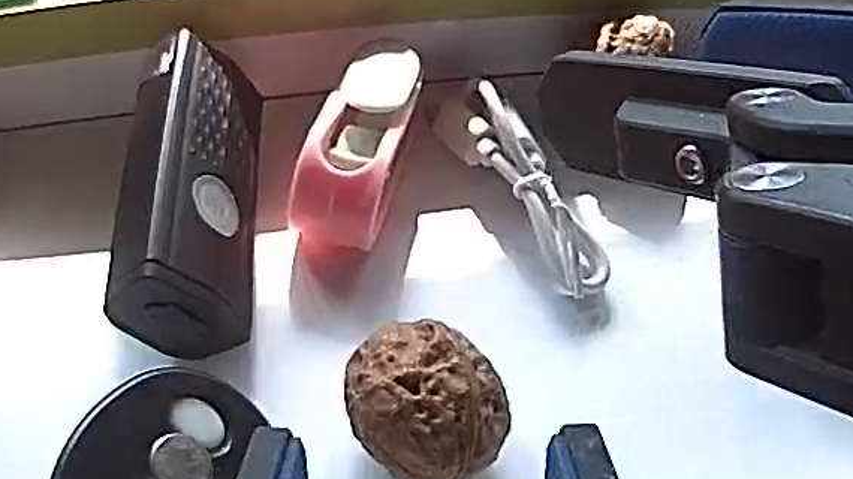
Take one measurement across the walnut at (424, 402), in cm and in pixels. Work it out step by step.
Real size ≈ 2.9 cm
Opposite edges: (364, 342), (487, 464)
Apparent size = √((487 - 364)² + (464 - 342)²) = 173 px
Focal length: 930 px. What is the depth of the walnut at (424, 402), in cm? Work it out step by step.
Depth = focal length × real size / apparent size = 930 × 2.9 / 173 = 15.6 cm
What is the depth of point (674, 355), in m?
0.188
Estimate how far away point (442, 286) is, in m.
0.193
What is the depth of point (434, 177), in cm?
21.1
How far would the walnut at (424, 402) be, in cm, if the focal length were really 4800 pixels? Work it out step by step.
Depth = focal length × real size / apparent size = 4800 × 2.9 / 173 = 80.5 cm
